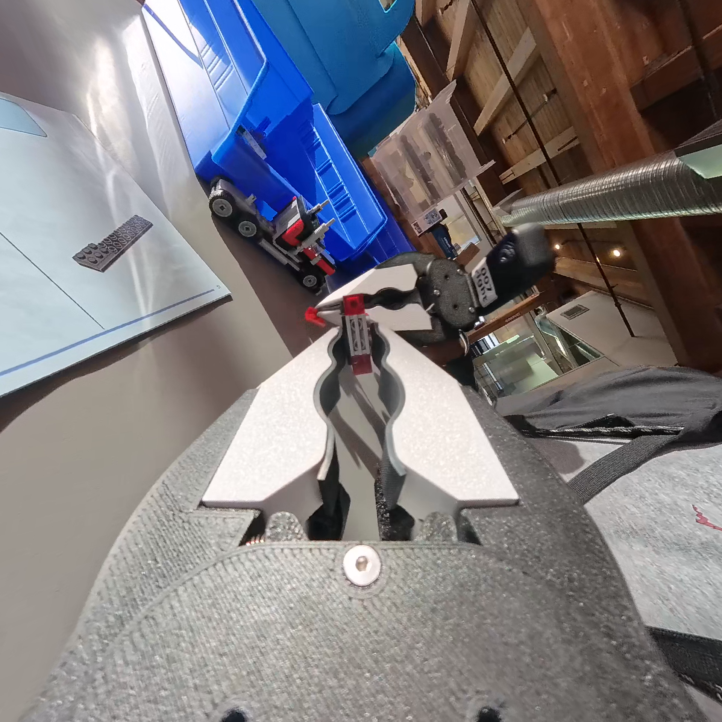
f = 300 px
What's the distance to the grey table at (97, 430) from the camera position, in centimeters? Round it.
11 cm.

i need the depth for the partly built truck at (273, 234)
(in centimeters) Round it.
29 cm.

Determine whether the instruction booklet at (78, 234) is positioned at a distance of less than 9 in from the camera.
Yes.

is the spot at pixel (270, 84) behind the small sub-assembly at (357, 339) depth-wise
Yes.

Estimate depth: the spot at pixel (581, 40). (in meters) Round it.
2.73 m.

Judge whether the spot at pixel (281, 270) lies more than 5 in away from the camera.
Yes.

